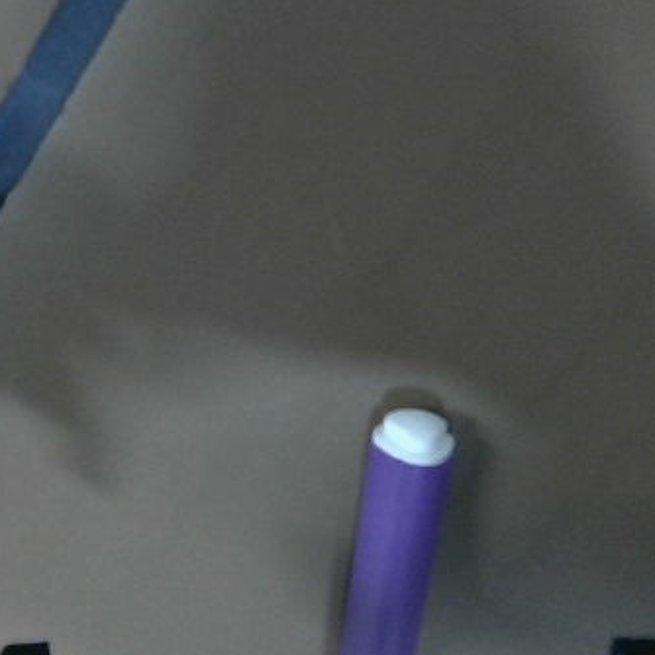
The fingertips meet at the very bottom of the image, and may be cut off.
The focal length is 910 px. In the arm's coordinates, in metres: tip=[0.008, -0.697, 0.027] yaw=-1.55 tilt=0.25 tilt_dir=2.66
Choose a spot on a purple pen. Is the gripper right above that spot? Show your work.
Purple pen: pixel (412, 446)
Spot straight below the gripper: (340, 562)
Offset right in the picture: about 0.014 m
Offset up in the picture: about 0.031 m
Picture right, in the arm's axes = (cos(yaw), sin(yaw)) = (cos(-1.55), sin(-1.55)) = (0.021, -1.000)
Picture up, in the arm's axes = (-sin(yaw), cos(yaw)) = (1.000, 0.021)
Move = offset right * picture right + offset up * picture up = 0.014 * (0.021, -1.000) + 0.031 * (1.000, 0.021) = (0.031, -0.013) m
Target = tip + move = (0.008, -0.697) + (0.031, -0.013) = (0.039, -0.710) m
Distance to move = sqrt(0.031^2 + (-0.013)^2) = 0.034 m
Lined up (within 0.02 m)? 0.034 >= 0.02, so no
